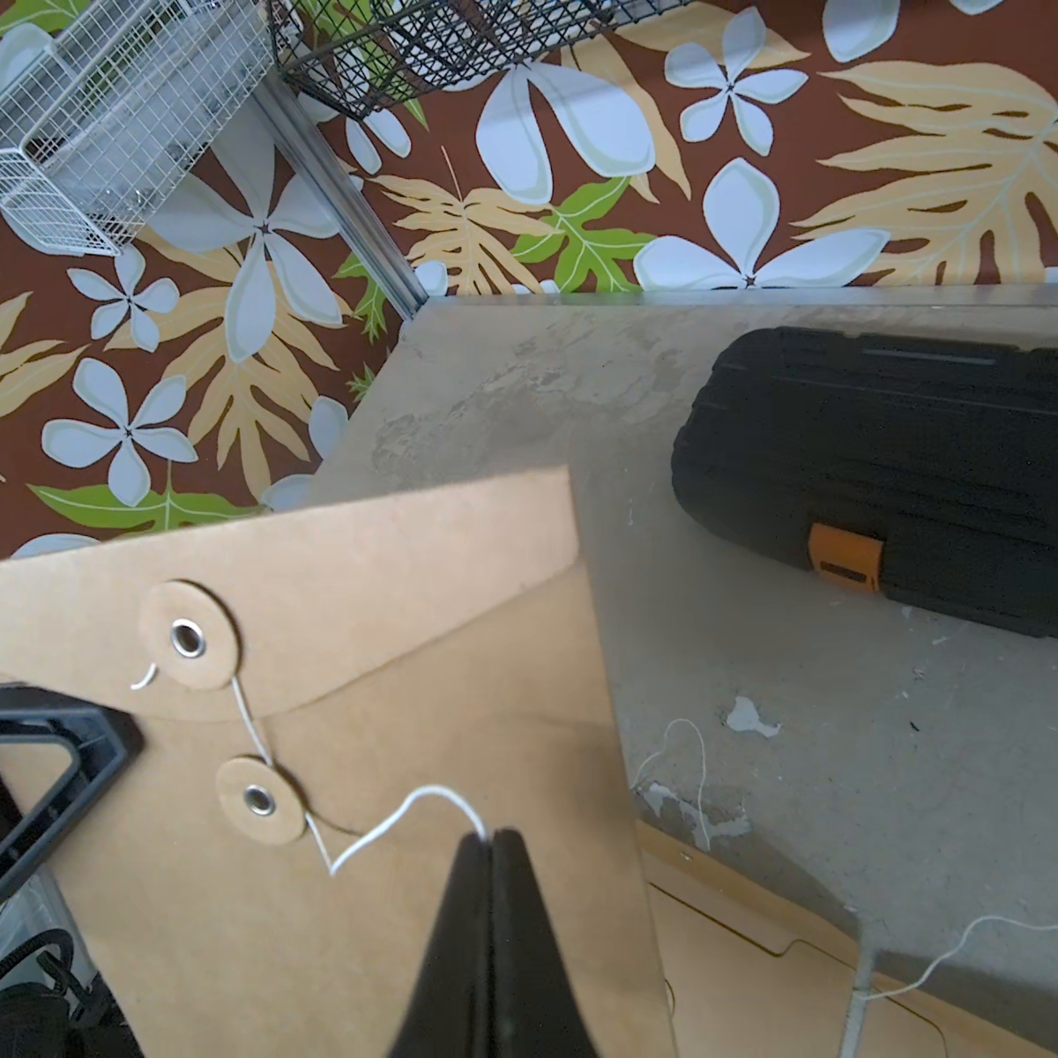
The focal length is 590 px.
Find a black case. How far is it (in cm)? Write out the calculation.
Position in the image: (945, 478)
Edge pixels: (910, 605), (970, 342)
Size in pixels = √((970 - 910)² + (605 - 342)²) = 270 px
Real size ≈ 15.0 cm
Depth = focal length × real size / size in pixels = 590 × 15.0 / 270 = 32.8 cm
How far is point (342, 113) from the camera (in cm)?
65.8
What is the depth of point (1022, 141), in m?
0.38
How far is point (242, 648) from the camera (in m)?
0.12
